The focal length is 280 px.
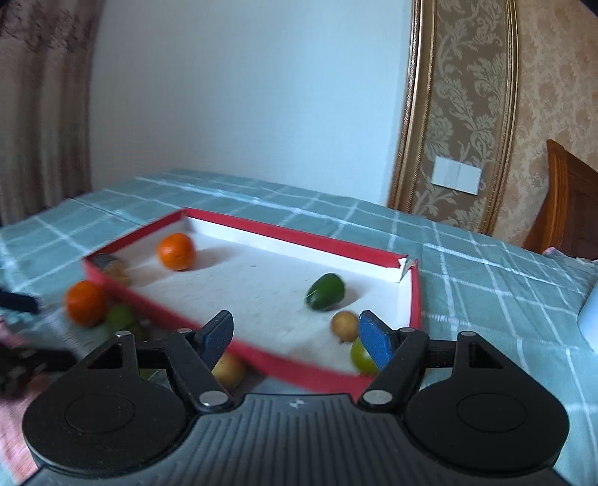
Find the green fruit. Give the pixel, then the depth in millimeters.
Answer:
[325,291], 254 millimeters

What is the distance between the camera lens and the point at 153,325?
20.6cm

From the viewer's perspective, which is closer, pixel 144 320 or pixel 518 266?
pixel 144 320

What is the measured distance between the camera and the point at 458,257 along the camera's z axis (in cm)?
41.4

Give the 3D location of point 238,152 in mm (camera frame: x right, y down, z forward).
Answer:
(-197, -323, 885)

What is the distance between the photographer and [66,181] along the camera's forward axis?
841 mm

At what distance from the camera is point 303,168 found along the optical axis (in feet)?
2.896

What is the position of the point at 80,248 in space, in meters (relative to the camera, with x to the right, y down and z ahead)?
(-0.302, -0.001, 0.303)

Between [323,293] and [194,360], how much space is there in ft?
0.624

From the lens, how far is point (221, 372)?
0.523ft

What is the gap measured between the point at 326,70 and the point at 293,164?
33.1 cm

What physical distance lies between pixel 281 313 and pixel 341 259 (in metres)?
0.112

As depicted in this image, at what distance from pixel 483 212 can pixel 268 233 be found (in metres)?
0.790

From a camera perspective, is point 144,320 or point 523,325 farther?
point 523,325

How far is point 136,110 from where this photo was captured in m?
0.834

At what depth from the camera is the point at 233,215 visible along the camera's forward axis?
1.526 ft

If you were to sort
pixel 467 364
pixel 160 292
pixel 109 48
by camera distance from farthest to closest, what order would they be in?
pixel 109 48
pixel 160 292
pixel 467 364

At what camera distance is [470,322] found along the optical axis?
259mm
